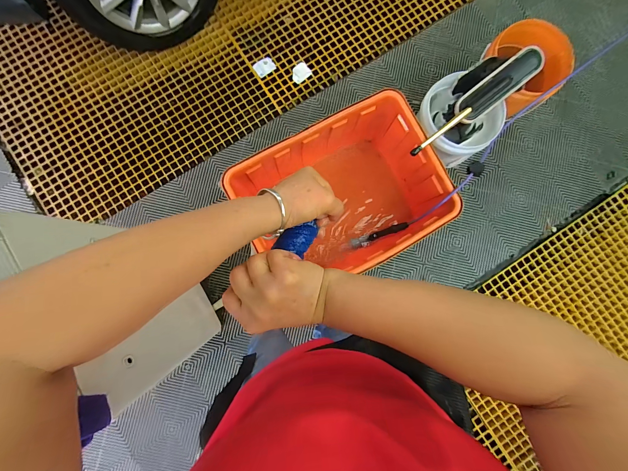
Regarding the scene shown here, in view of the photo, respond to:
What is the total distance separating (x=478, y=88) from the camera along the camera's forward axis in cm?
99.2

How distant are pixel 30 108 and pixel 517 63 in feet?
7.287

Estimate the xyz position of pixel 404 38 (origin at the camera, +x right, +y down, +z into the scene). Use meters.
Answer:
(0.471, -1.030, 1.443)

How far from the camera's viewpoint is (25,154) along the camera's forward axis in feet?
4.477

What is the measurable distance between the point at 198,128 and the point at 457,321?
4.892 feet

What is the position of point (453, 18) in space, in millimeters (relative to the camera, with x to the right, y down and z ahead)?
(727, -1129, 1436)

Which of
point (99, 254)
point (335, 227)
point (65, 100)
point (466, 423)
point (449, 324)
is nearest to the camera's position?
point (99, 254)

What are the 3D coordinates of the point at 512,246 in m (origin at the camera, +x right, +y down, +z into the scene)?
(0.999, 0.055, 1.388)

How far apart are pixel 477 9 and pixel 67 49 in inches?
84.13

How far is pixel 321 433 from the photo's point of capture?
211 millimetres

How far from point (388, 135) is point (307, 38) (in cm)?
75.3

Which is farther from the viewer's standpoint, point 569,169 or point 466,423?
point 569,169

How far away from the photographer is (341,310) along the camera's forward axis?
0.263 metres

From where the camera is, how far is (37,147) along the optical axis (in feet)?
4.504

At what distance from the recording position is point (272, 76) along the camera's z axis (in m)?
1.420

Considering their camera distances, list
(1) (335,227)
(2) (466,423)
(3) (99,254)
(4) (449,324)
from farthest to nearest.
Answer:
1. (1) (335,227)
2. (2) (466,423)
3. (4) (449,324)
4. (3) (99,254)

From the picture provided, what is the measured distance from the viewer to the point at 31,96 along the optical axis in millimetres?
1408

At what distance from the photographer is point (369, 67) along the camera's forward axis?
4.674 ft

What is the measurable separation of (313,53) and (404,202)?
35.79 inches

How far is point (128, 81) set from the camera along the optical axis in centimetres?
142.0

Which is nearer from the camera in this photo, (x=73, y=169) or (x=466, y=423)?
(x=466, y=423)

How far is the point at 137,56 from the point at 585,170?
241.2 cm

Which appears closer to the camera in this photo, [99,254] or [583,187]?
[99,254]
